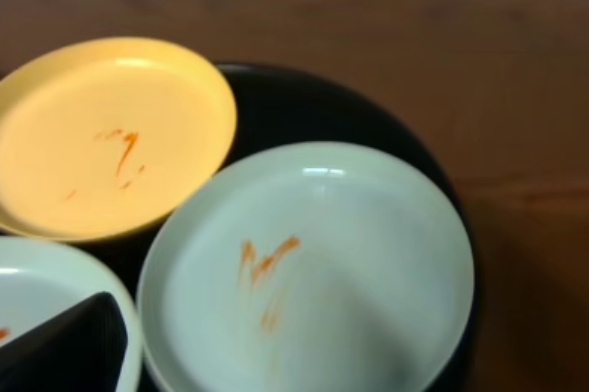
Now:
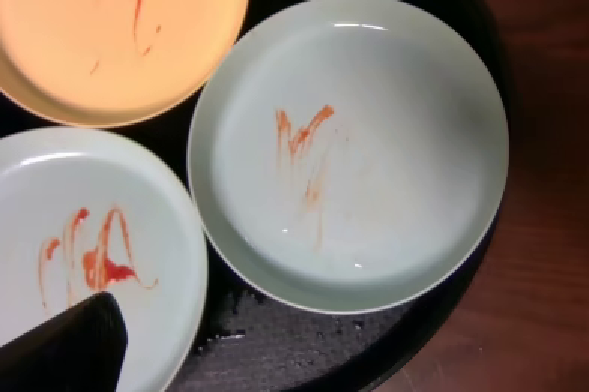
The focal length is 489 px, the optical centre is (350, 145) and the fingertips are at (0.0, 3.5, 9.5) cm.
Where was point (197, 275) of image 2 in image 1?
out of view
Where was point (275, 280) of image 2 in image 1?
out of view
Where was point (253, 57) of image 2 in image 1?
[226, 193]
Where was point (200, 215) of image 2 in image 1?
[144, 334]
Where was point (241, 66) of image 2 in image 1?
[213, 199]
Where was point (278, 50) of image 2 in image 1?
[252, 188]
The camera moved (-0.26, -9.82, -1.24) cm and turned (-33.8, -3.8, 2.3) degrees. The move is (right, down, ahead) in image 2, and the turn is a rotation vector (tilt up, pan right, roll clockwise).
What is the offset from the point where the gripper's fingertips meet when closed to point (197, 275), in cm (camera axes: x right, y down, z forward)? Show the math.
Match in image 1: out of view, so can't triangulate
Depth by eye ≈ 27.9 cm
Right of the camera = (x - centre x) × depth / focal length = (197 - 350) × 27.9 / 489 = -8.7 cm
Down from the camera = (y - centre y) × depth / focal length = (275 - 145) × 27.9 / 489 = 7.4 cm
Offset = (right, down, depth) - fingertips = (-8.7, 7.4, 27.9) - (0.0, 3.5, 9.5) = (-8.7, 3.9, 18.4) cm
Between the fingers? no
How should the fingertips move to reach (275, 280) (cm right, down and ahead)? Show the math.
Match in image 1: out of view, so can't triangulate
Depth by eye ≈ 27.9 cm
Right of the camera = (x - centre x) × depth / focal length = (275 - 350) × 27.9 / 489 = -4.3 cm
Down from the camera = (y - centre y) × depth / focal length = (280 - 145) × 27.9 / 489 = 7.7 cm
Offset = (right, down, depth) - fingertips = (-4.3, 7.7, 27.9) - (0.0, 3.5, 9.5) = (-4.3, 4.2, 18.4) cm
Between the fingers? no
